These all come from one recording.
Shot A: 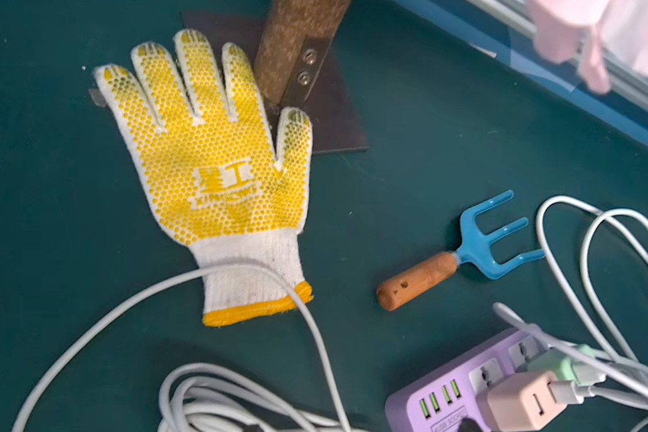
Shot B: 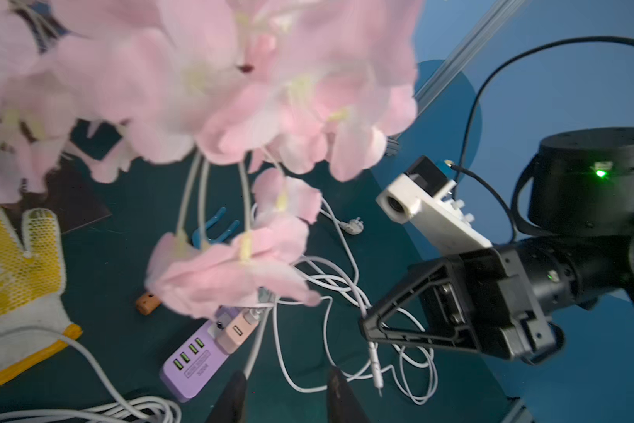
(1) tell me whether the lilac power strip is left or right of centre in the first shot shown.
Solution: right
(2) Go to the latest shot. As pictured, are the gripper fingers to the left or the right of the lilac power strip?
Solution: right
